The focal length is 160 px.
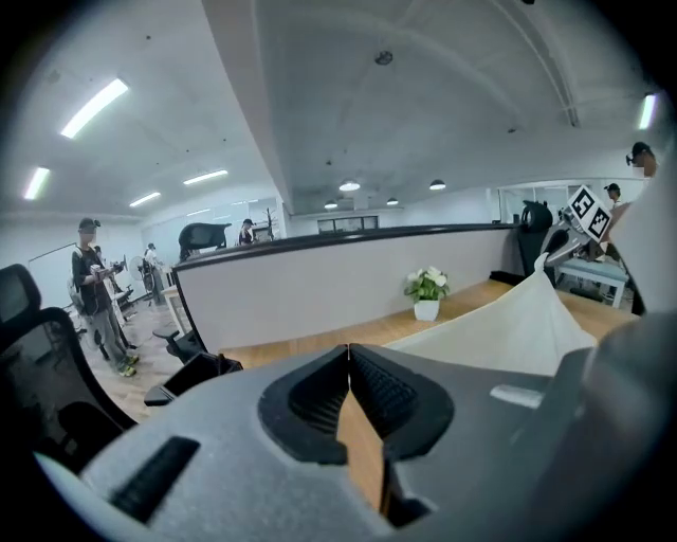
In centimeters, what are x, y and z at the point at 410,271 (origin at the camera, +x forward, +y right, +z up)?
(46.4, 20.1, -1.1)

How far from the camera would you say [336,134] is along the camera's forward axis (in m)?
3.196

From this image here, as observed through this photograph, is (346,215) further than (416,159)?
Yes

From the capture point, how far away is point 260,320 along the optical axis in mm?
368

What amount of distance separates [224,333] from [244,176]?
202.91 inches

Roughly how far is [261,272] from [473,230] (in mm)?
740

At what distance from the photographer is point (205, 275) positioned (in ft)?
1.019

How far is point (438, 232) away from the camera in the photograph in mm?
472

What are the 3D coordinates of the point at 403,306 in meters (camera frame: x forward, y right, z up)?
(0.481, 0.186, -0.123)

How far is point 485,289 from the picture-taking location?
20.80 inches

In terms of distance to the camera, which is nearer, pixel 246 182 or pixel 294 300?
pixel 294 300

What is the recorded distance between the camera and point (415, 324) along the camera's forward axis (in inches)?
15.99

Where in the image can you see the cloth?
(508, 329)

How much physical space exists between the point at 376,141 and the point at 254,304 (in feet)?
15.869

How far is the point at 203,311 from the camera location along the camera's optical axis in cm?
32.2

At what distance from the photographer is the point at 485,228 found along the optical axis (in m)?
0.547

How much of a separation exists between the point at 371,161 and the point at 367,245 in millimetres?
5536

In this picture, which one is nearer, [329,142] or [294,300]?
[294,300]
